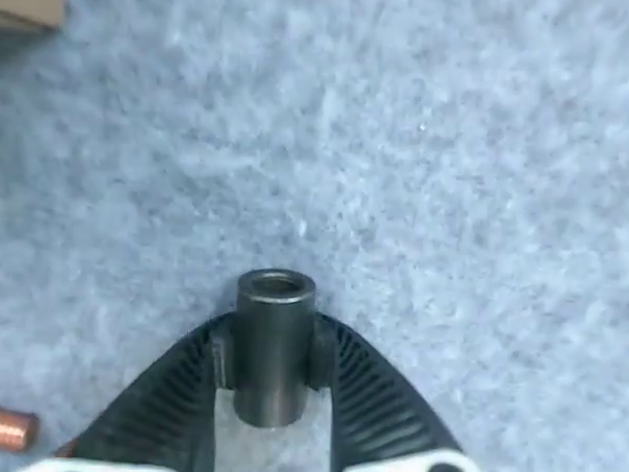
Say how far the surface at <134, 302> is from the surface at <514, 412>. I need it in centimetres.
11.0 cm
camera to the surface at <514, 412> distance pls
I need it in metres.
0.133 m
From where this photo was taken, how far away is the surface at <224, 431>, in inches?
5.4 in
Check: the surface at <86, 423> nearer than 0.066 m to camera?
No
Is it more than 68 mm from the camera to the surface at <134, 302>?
Yes
